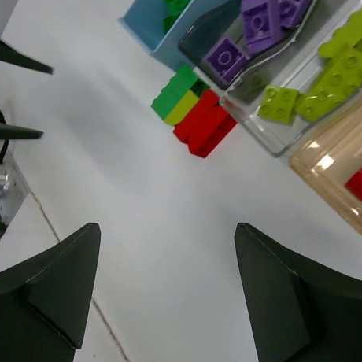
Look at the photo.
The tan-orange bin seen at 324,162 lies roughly 0.21 m from the fingertips.
